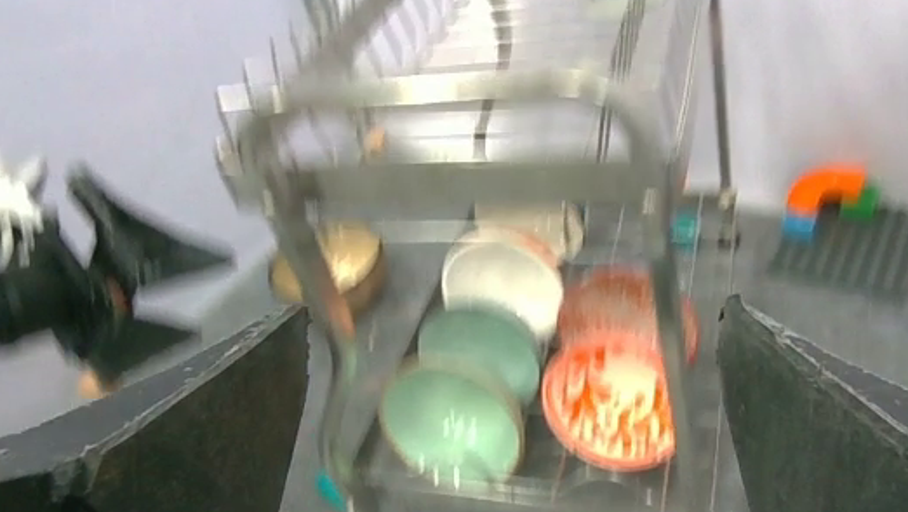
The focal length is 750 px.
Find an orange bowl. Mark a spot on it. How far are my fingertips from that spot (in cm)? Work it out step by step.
Where the fingertips would meet: pixel (511, 319), depth: about 15.0 cm
Orange bowl: pixel (602, 392), depth: about 60.7 cm
Forward = object depth - fingertip depth = 60.7 - 15.0 = 45.7 cm
Right of the fingertips: about 6.8 cm
Down from the fingertips: about 11.1 cm
Straight-line distance = sqrt(forward^2 + right^2 + down^2) = sqrt(45.7^2 + 6.8^2 + 11.1^2) = 47.5 cm
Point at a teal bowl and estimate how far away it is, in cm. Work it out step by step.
Location: (479, 336)
Edges: (427, 318), (539, 369)
Apparent size = sqrt((539 - 427)^2 + (369 - 318)^2) = 123 px
Actual size: about 10.3 cm
Distance = focal length * actual size / apparent size = 750 * 10.3 / 123 = 62.8 cm
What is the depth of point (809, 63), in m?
0.741
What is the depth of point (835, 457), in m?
0.093
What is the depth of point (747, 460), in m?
0.129
